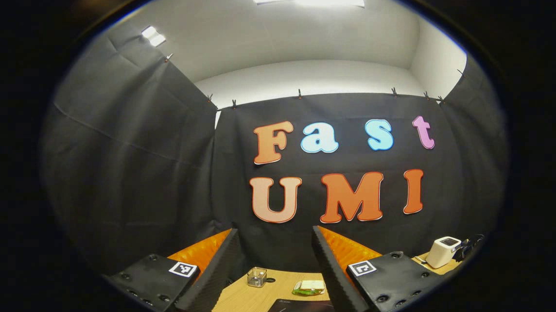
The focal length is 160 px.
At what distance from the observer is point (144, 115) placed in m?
0.45

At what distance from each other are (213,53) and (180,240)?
93.72 inches

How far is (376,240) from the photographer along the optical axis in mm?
579

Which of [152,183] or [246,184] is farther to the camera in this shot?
[246,184]

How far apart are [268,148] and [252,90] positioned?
4.138 ft

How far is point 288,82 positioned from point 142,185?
1.79 m

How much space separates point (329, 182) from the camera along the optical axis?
72.5 centimetres

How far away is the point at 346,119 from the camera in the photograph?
30.43 inches

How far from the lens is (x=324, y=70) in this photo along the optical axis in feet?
5.33

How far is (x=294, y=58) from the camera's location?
1.80 meters

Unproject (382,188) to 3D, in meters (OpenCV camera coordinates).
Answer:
(0.533, 0.184, 0.643)

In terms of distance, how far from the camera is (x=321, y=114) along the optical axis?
0.82m

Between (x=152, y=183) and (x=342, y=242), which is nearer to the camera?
(x=342, y=242)

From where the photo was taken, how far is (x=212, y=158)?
91.1cm

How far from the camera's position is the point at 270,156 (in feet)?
2.76

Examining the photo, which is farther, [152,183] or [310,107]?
[310,107]

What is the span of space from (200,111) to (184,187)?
1.747ft

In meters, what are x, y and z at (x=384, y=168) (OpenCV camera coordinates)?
(0.549, 0.071, 0.661)

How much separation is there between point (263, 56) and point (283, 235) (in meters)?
2.32

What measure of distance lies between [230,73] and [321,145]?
79.94 inches

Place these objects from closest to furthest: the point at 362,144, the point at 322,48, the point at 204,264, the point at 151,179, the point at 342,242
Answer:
the point at 204,264 < the point at 342,242 < the point at 151,179 < the point at 362,144 < the point at 322,48

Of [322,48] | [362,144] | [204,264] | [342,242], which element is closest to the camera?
[204,264]

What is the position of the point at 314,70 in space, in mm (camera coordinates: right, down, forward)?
(465, -1227, 1652)
